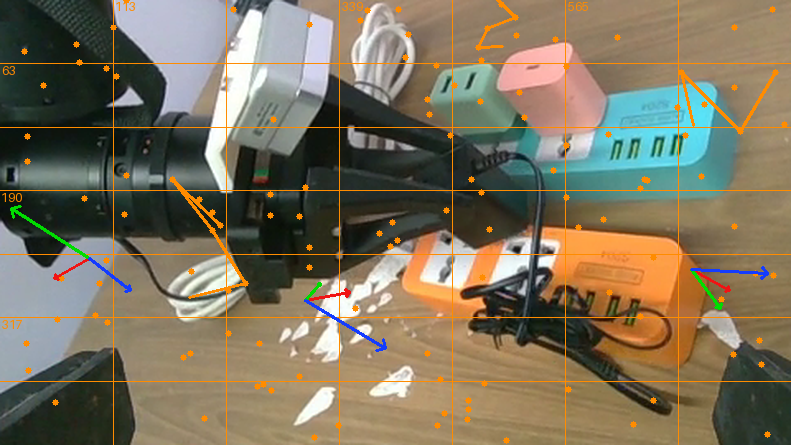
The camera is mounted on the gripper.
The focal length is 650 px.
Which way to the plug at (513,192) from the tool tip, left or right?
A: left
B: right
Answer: B
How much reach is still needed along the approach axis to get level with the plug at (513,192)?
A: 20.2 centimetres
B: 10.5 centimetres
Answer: A
